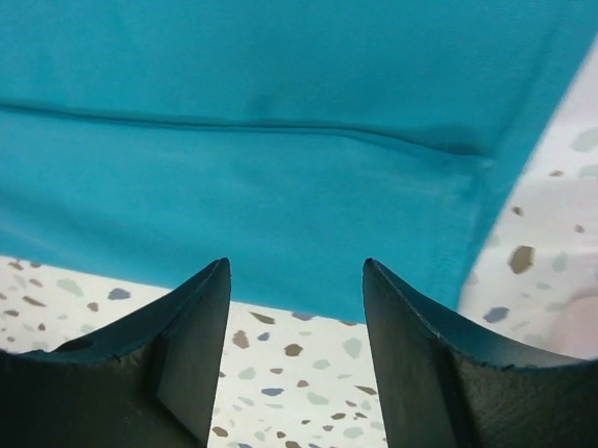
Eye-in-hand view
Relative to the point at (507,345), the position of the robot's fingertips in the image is higher.
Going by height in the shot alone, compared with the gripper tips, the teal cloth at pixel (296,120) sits higher.
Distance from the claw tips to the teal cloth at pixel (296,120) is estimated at 82 millimetres.
